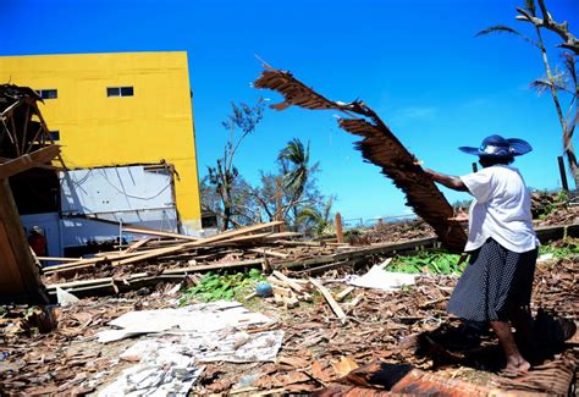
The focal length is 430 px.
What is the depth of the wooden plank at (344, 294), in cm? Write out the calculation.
Edges: (335, 299), (355, 287)
Physical size ≈ 37.5 cm
Size in pixels = sqrt((355 - 335)^2 + (299 - 287)^2) = 23 px
Depth = focal length * physical size / size in pixels = 430 * 37.5 / 23 = 701.1 cm
